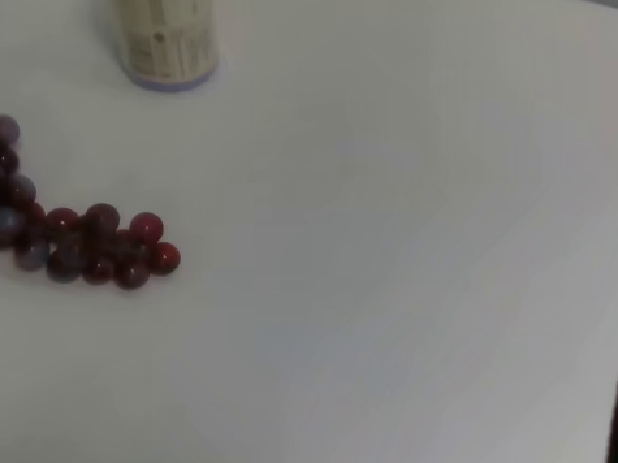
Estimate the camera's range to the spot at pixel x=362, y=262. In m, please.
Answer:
0.433 metres.
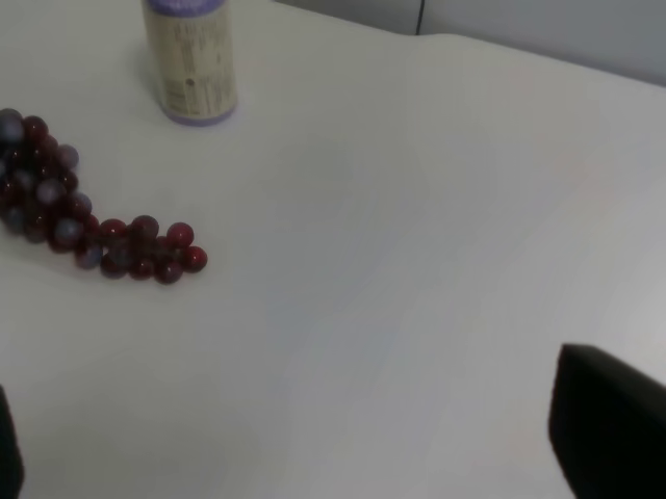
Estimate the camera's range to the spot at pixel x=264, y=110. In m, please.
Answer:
0.516 metres.
